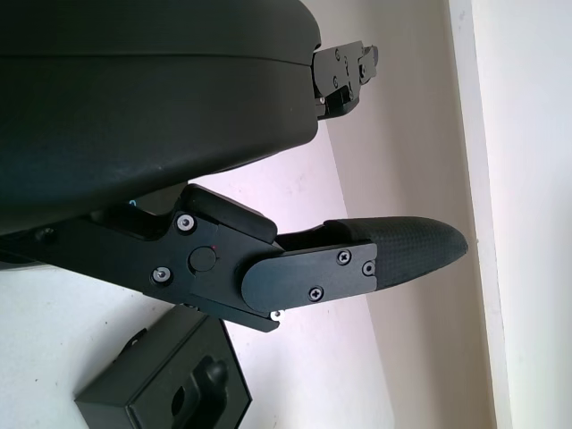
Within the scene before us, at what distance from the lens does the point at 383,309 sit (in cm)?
51.9

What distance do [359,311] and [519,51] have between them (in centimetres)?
35.9

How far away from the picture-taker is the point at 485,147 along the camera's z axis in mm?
360

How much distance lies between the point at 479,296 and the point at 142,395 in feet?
1.377

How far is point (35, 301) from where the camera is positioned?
0.156 metres

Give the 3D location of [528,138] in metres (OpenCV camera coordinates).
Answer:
(0.262, -0.080, 0.375)

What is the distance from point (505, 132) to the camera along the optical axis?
0.379 m

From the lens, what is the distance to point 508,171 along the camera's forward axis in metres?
0.392

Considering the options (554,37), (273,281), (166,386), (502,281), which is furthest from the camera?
(502,281)

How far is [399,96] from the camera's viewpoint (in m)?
0.394

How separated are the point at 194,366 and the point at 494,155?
0.377 metres

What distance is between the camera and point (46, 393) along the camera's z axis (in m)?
0.156

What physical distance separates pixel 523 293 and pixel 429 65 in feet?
1.018

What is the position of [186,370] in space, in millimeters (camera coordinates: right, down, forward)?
(-52, 83, 182)

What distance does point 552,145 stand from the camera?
0.371 m

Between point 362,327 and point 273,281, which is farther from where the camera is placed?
point 362,327

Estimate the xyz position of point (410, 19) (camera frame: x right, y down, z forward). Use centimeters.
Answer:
(12.8, -19.7, 35.5)

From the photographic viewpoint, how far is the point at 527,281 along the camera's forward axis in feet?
1.432

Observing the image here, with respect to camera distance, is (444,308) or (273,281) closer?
(273,281)

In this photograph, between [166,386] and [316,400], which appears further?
[316,400]

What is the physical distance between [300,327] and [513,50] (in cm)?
35.1

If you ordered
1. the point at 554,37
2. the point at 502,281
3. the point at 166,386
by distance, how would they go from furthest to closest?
1. the point at 502,281
2. the point at 554,37
3. the point at 166,386

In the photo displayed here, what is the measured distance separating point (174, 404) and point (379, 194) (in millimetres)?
349
